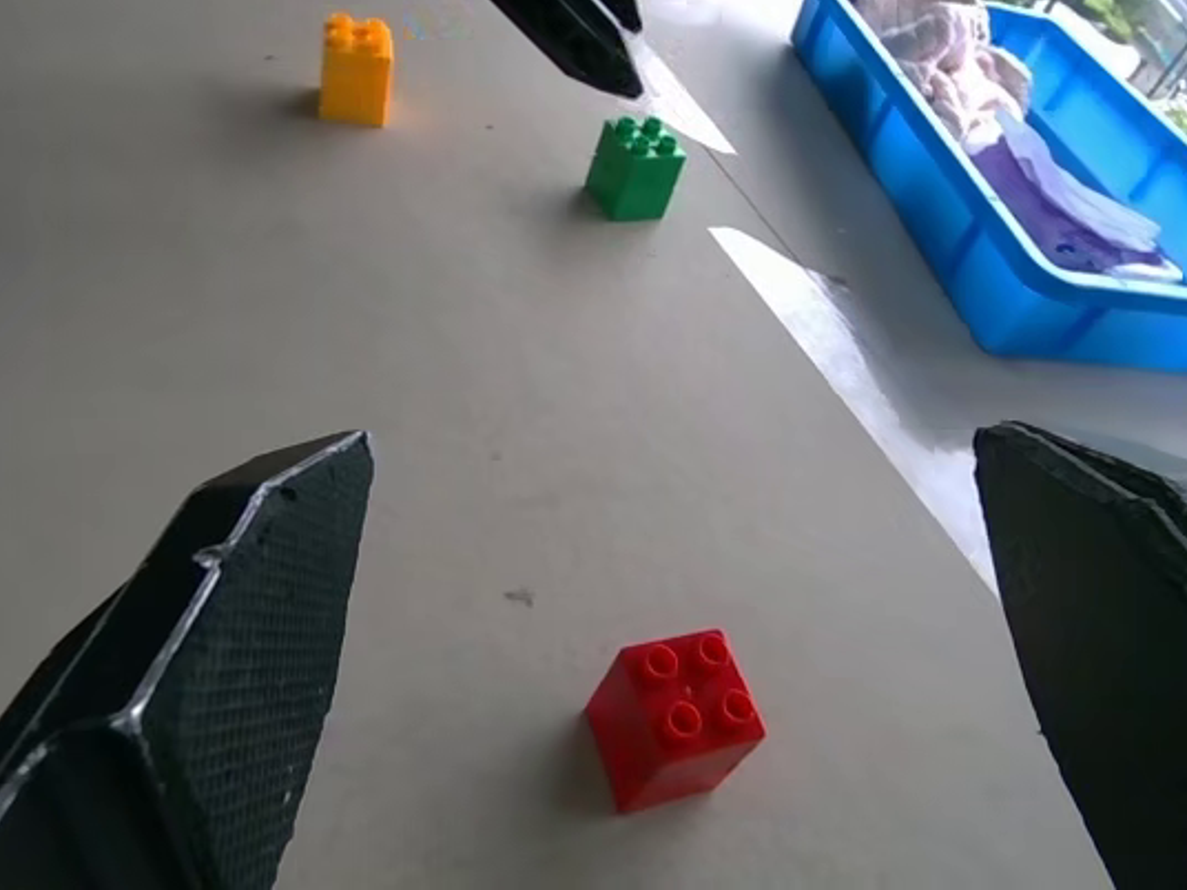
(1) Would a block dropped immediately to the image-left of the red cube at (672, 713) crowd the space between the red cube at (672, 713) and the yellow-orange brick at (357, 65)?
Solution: Yes.
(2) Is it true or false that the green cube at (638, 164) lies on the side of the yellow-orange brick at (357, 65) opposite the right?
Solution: False.
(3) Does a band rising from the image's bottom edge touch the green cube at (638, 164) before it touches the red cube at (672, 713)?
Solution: No.
